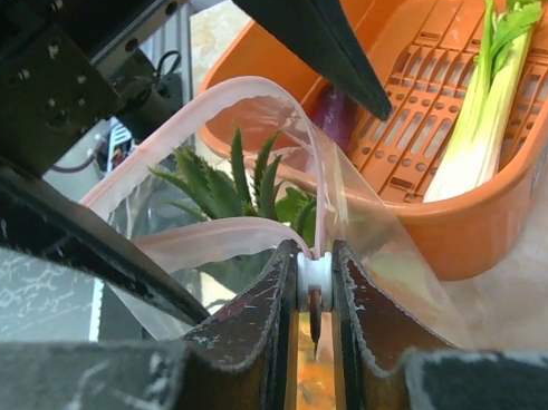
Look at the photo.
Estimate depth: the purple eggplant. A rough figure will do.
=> Looks like 497 mm.
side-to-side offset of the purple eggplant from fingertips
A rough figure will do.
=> It comes to 10 mm right.
